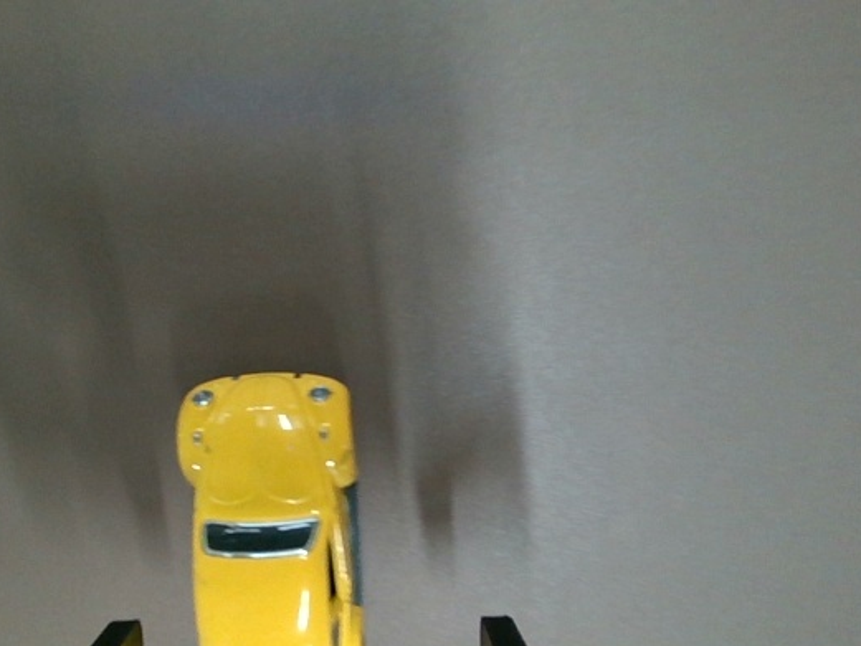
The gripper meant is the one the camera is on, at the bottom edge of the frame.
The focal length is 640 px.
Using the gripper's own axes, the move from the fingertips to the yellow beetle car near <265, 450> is 1.0 cm left, 5.0 cm up and 1.5 cm back.
